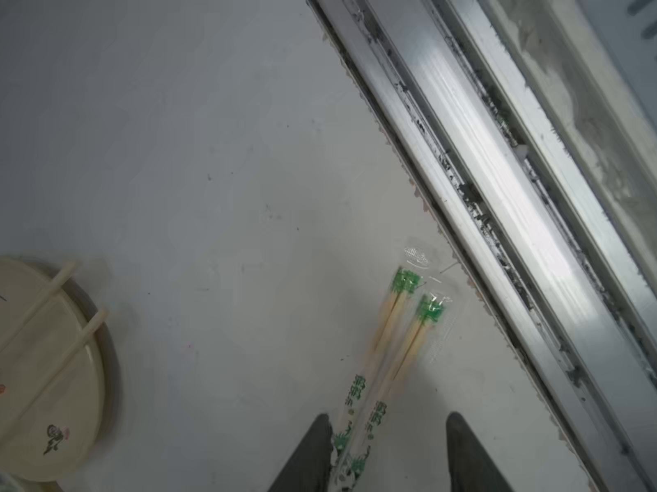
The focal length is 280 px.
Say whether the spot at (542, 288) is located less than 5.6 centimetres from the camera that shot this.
No.
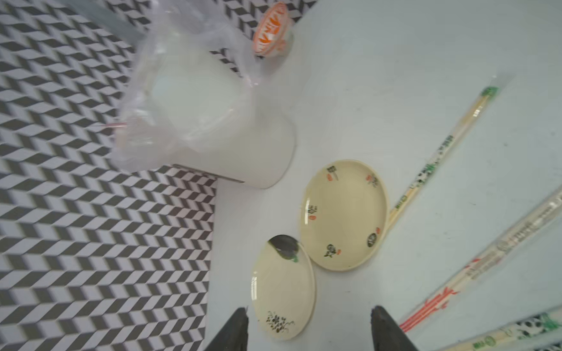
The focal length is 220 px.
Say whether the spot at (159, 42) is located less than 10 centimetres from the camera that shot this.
No.
